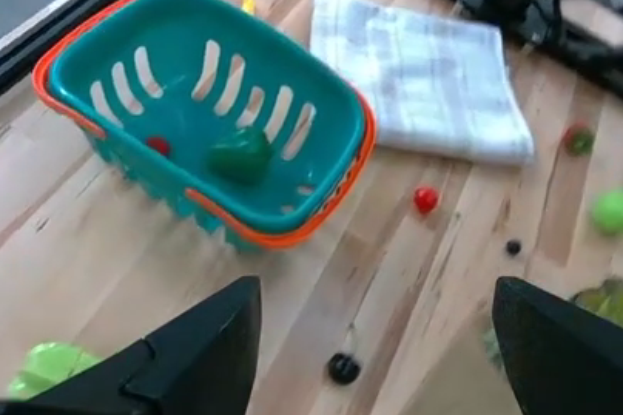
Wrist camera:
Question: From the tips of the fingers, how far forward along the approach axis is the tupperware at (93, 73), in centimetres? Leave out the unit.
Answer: 32

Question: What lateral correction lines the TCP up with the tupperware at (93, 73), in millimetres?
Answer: left: 211

